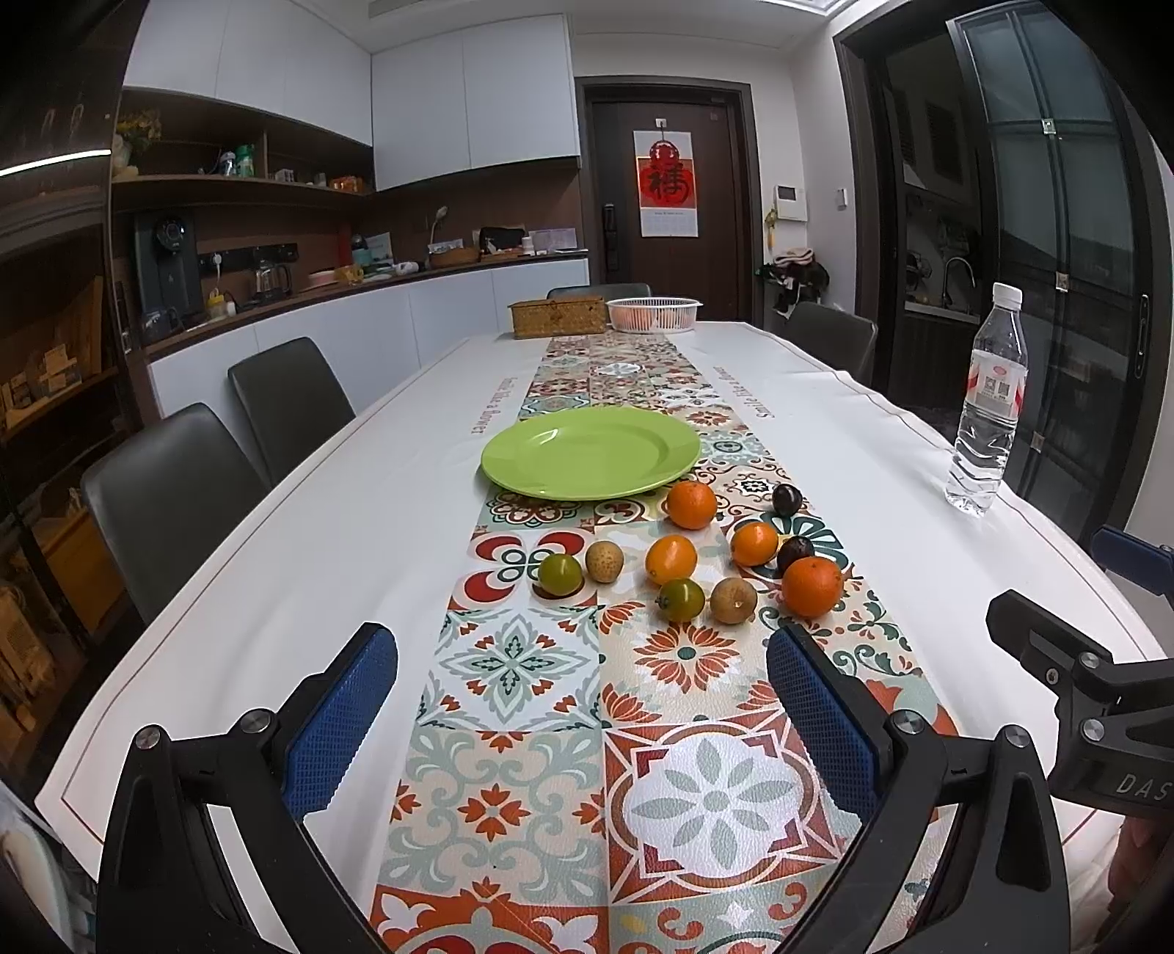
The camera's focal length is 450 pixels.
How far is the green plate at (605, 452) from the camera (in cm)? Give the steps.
Physical size ≈ 21.7 cm
Opposite edges: (481, 457), (699, 449)
Size in the image = √((699 − 481)² + (457 − 449)²) = 218 px
Depth = focal length × physical size / size in the image = 450 × 21.7 / 218 = 44.8 cm
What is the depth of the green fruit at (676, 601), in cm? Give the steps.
Physical size ≈ 2.8 cm
Opposite edges: (660, 610), (702, 589)
Size in the image = √((702 − 660)² + (610 − 589)²) = 47 px
Depth = focal length × physical size / size in the image = 450 × 2.8 / 47 = 26.8 cm
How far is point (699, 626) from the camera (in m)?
0.259
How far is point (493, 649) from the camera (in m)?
0.255
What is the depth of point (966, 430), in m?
0.305
